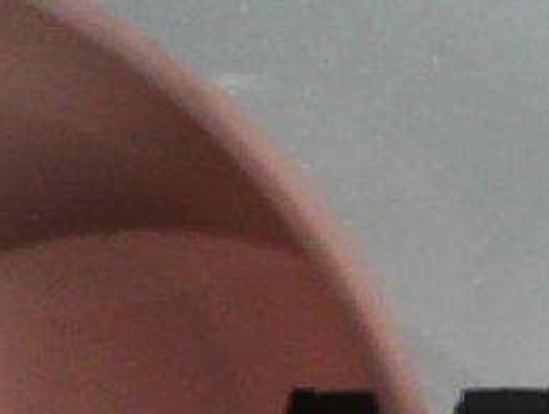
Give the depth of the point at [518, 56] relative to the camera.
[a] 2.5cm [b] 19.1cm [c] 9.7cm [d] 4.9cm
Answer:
b
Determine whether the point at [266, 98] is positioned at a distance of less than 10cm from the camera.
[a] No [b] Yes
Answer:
a
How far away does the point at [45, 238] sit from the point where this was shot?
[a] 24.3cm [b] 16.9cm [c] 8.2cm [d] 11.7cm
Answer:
b
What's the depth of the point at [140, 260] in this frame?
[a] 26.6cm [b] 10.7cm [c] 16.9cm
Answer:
c
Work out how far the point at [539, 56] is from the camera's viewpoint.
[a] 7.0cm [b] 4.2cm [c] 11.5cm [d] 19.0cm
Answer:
d
